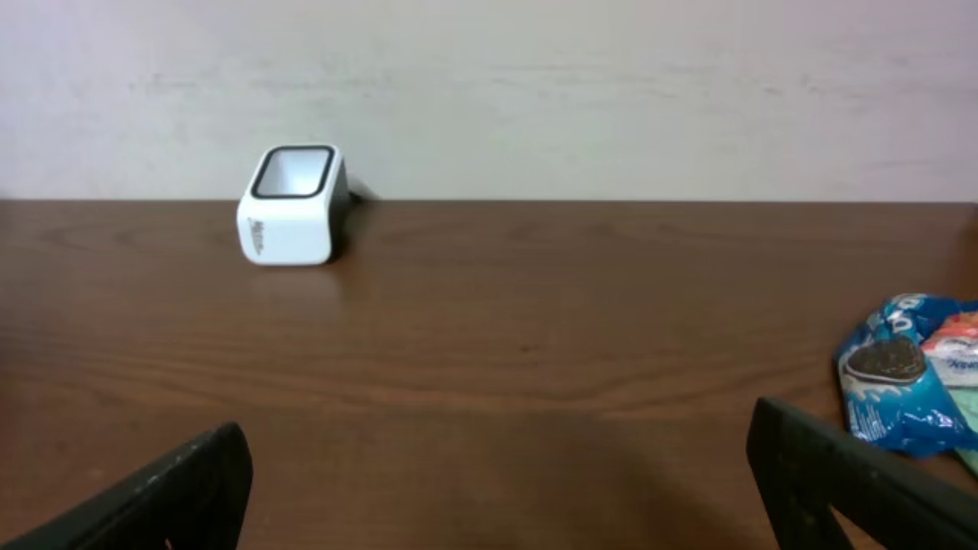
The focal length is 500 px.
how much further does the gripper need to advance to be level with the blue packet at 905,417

about 5.9 inches

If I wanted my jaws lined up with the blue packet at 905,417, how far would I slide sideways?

right 9.4 inches

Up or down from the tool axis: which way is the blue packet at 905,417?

down

